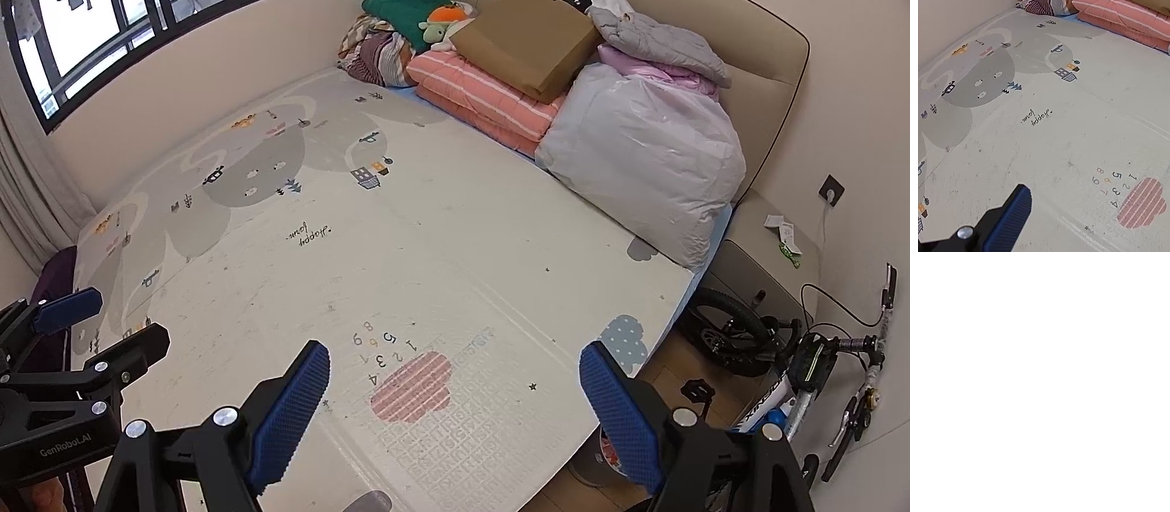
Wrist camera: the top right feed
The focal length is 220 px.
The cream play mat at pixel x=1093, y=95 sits 32 inches from the camera.
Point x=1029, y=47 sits 43 inches from the camera.
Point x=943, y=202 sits 27 inches from the camera.
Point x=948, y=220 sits 25 inches from the camera.
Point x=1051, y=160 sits 27 inches from the camera.
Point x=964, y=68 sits 46 inches from the camera.
